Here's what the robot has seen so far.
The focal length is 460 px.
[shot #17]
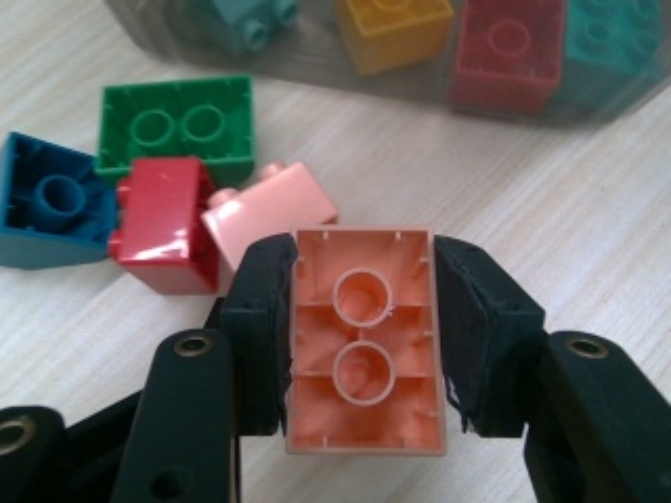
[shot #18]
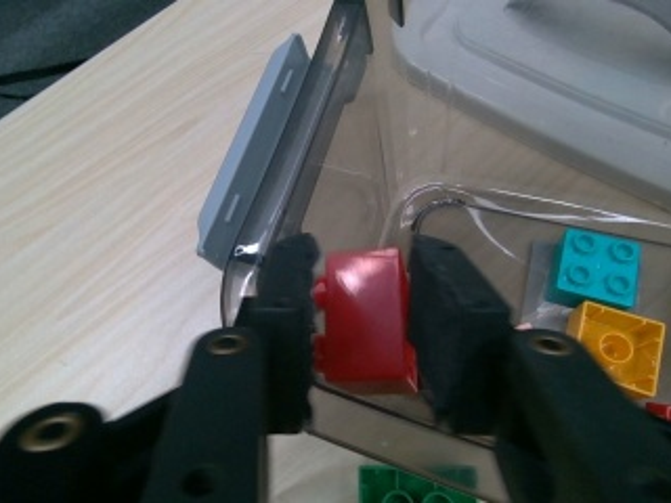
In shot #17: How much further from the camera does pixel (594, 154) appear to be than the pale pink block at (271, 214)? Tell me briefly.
Roughly 4.2 cm.
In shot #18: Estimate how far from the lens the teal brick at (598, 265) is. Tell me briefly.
It's about 21.0 cm away.
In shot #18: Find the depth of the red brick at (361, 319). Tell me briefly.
I'd estimate 9.8 cm.
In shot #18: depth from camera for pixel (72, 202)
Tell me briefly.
Roughly 29.7 cm.
